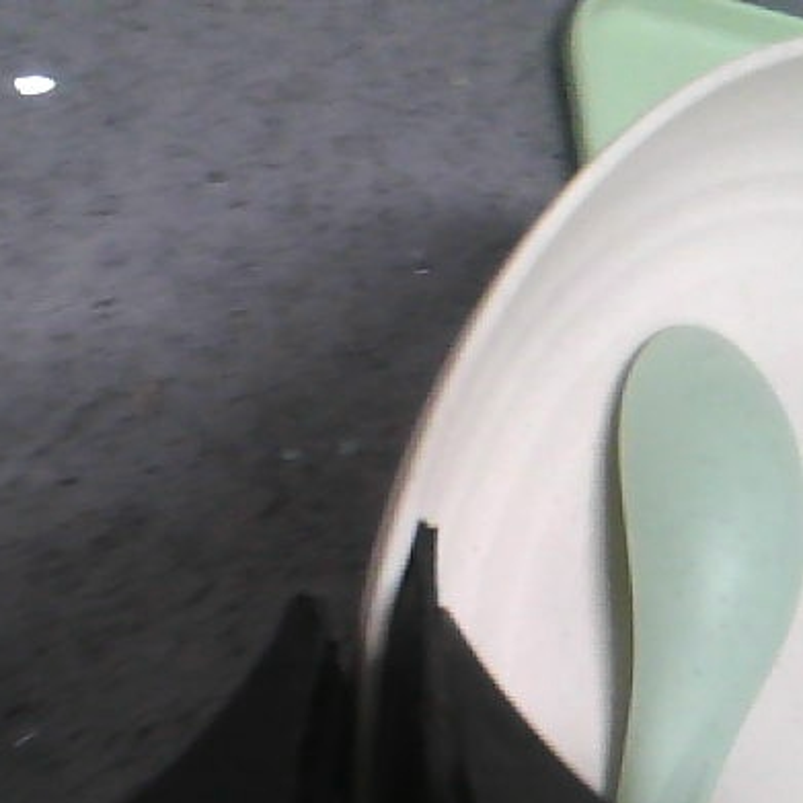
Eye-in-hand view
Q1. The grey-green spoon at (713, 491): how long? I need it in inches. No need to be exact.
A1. 3 inches.

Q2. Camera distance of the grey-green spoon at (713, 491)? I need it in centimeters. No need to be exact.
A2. 19 centimeters.

